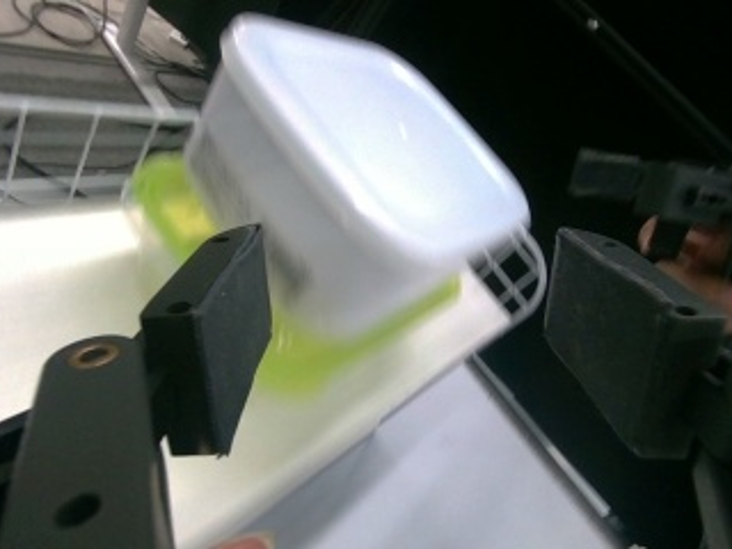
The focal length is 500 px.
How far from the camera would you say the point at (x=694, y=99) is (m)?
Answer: 1.10 meters.
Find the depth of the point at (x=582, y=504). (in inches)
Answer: 24 inches.
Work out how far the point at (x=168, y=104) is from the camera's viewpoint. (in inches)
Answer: 66 inches.
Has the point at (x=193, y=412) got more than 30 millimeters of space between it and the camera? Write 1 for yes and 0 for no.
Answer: 1
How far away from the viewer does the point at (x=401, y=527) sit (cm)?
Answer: 45 centimeters.
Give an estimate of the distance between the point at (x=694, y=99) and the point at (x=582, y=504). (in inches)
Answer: 38 inches.
